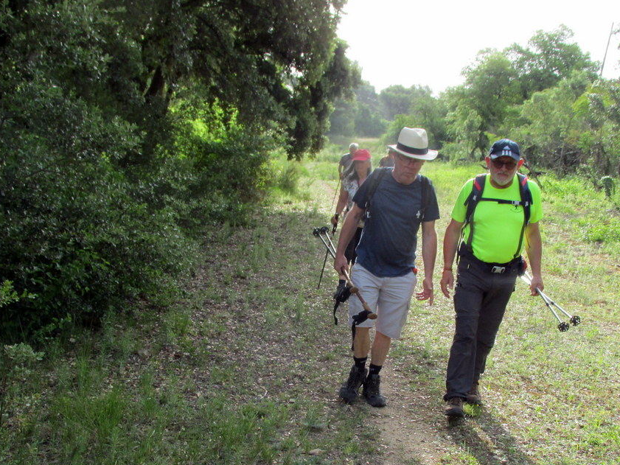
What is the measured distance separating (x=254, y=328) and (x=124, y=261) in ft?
5.69

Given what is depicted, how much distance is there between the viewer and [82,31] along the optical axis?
6138 mm

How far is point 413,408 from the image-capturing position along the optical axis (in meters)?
5.31

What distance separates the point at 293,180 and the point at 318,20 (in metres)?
8.99

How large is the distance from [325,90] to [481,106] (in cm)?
3142

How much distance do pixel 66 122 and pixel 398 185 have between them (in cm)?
329

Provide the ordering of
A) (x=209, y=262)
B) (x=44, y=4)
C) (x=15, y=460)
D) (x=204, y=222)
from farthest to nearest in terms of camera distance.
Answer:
(x=204, y=222), (x=209, y=262), (x=44, y=4), (x=15, y=460)

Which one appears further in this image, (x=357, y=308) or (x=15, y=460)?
(x=357, y=308)

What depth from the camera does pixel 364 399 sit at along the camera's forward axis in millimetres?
5342

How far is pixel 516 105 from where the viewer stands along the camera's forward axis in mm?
46721

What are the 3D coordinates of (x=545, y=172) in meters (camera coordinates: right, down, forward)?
(10.89, -2.75, 28.62)

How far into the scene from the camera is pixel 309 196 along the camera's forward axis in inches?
807

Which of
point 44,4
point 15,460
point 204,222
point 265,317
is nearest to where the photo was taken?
point 15,460

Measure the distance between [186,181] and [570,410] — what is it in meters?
6.70

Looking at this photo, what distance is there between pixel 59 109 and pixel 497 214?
4128mm

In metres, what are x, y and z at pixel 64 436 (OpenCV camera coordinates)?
(-1.71, 1.42, 4.19)

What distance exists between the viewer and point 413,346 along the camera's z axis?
23.1ft

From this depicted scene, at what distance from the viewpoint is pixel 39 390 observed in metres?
4.80

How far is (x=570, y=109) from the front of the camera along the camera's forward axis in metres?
28.1

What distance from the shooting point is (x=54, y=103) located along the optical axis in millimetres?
5843

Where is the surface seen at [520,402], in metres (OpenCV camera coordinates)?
(1.90, 1.53, 5.51)

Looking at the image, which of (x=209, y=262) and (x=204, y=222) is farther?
(x=204, y=222)

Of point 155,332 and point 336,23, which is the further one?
point 336,23
